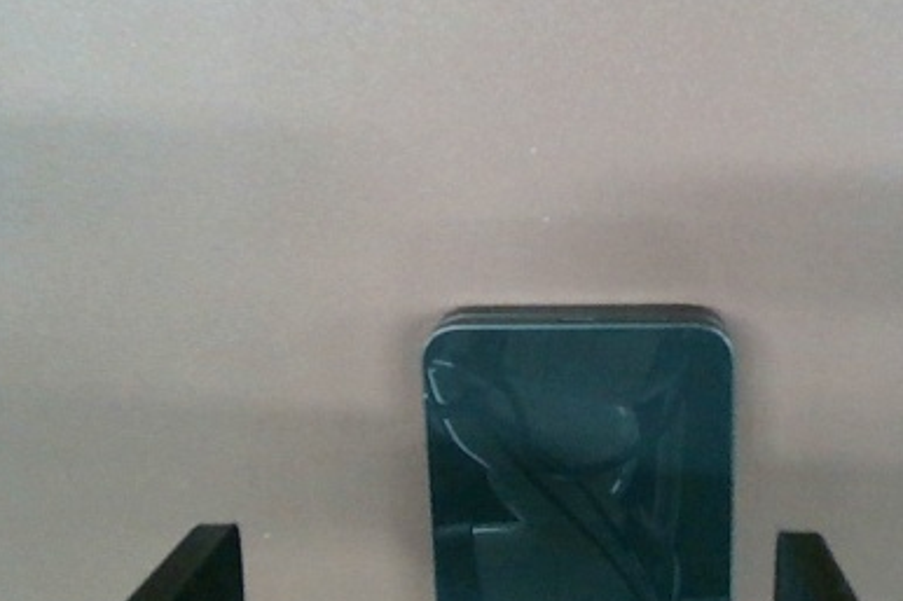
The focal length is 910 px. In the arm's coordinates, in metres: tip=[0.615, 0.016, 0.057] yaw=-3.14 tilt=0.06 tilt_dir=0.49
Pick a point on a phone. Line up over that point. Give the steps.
Phone: pixel (581, 480)
Going straight down, the gripper lands at: (538, 453)
Gap right in the image ≈ 0.009 m
Gap up in the image ≈ -0.006 m
Image right, in the arm's axes = (cos(yaw), sin(yaw)) = (cos(-3.14), sin(-3.14)) = (-1.000, -0.002)
Image up, in the arm's axes = (-sin(yaw), cos(yaw)) = (0.002, -1.000)
Move = gap right * image right + gap up * image up = 0.009 * (-1.000, -0.002) + (-0.006) * (0.002, -1.000) = (-0.009, 0.006) m
New position = tip + move = (0.615, 0.016) + (-0.009, 0.006) = (0.606, 0.022) m
Distance to move = sqrt((-0.009)^2 + 0.006^2) = 0.011 m
Lined up before moving (within 0.02 m)? 0.011 < 0.02, so yes
